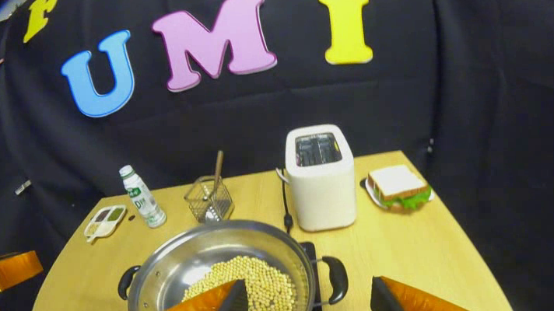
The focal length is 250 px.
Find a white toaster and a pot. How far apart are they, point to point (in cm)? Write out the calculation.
White toaster: pixel (320, 168), depth ≈ 43.7 cm
Pot: pixel (153, 284), depth ≈ 31.7 cm
Difference in the image plane ≈ 35.1 cm
Depth difference = 43.7 − 31.7 = 12.0 cm
Total distance = √(difference in the image plane² + depth difference²) = √(35.1² + 12.0²) = 37.1 cm
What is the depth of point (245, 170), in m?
0.914
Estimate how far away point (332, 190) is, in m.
0.447
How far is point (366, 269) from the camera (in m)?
0.407
